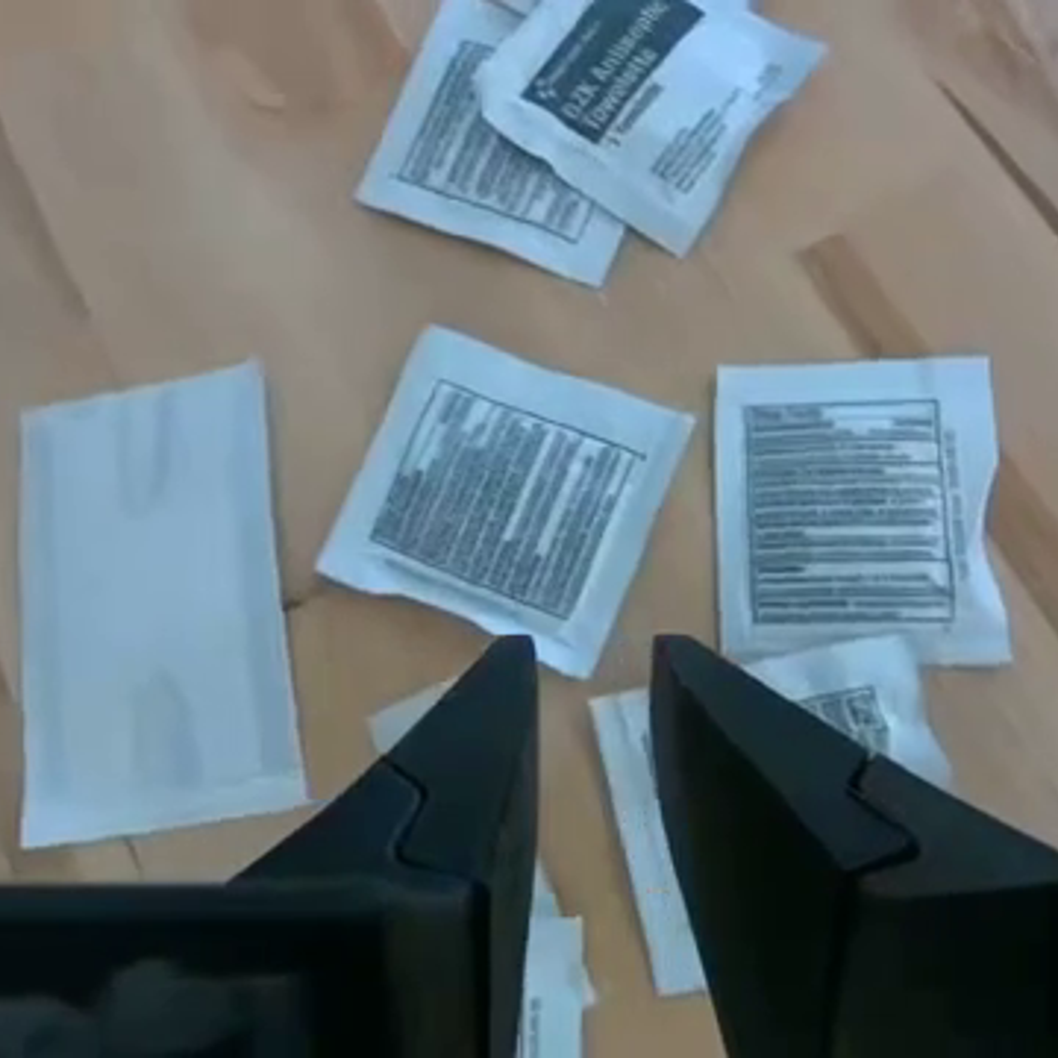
Question: Which way should the long pale packet near (154,601) be pushed to move it toward the middle of the photo, left or right? Format: JSON
Answer: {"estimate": "right"}

Question: Which side of the long pale packet near (154,601) is the midpoint between the printed square packet near (524,501) and the long pale packet near (154,601), right or left? Format: JSON
Answer: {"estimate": "right"}

